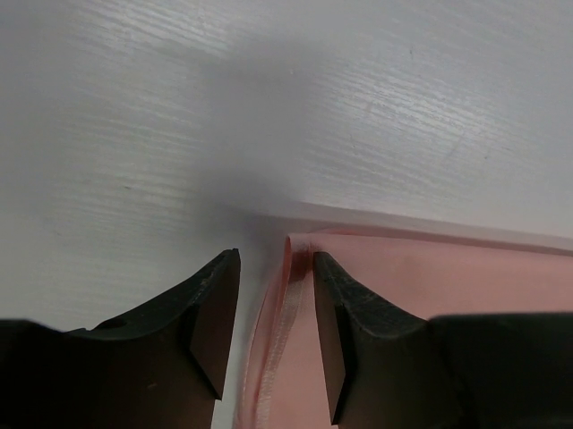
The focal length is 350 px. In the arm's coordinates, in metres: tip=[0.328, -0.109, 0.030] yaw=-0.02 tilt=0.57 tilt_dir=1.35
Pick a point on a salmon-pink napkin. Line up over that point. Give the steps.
Salmon-pink napkin: at (431, 277)
Spot straight below the gripper: (271, 240)
Offset right in the image ≈ 0.081 m
Offset up in the image ≈ -0.023 m
Image right, in the arm's axes = (cos(yaw), sin(yaw)) = (cos(-0.02), sin(-0.02)) = (1.000, -0.020)
Image up, in the arm's axes = (-sin(yaw), cos(yaw)) = (0.020, 1.000)
Move = offset right × image right + offset up × image up = 0.081 × (1.000, -0.020) + (-0.023) × (0.020, 1.000) = (0.081, -0.025) m
Target = tip + move = (0.328, -0.109) + (0.081, -0.025) = (0.409, -0.134) m
Distance to move = √(0.081² + (-0.025)²) = 0.085 m
Already lined up (within 0.02 m)? 0.085 ≥ 0.02, so no
